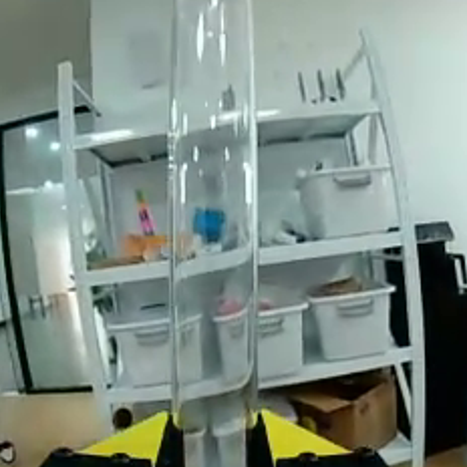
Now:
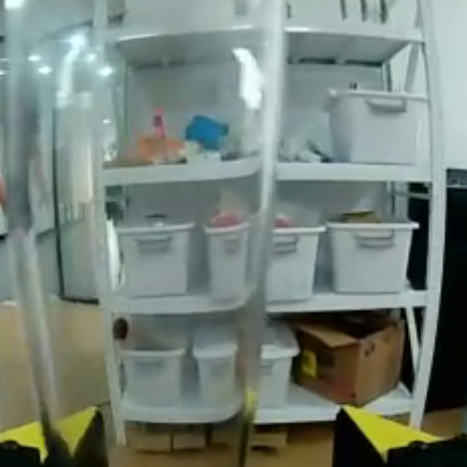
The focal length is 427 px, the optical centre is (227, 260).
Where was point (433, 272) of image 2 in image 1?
[415, 326]
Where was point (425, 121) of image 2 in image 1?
[390, 188]
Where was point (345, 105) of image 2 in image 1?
[314, 186]
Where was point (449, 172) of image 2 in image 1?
[419, 228]
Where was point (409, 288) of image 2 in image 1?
[394, 346]
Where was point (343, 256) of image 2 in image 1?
[328, 327]
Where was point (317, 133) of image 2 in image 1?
[290, 212]
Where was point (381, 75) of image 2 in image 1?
[345, 146]
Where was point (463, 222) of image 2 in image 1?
[439, 273]
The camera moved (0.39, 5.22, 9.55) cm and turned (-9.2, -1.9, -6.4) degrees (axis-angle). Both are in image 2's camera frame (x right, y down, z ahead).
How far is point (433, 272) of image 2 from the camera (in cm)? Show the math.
In image 1: (415, 326)
Lens distortion: too large to triangulate
Depth ≈ 131.4 cm
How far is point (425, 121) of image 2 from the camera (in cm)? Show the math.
In image 1: (390, 188)
Lens distortion: too large to triangulate
Depth ≈ 122.6 cm
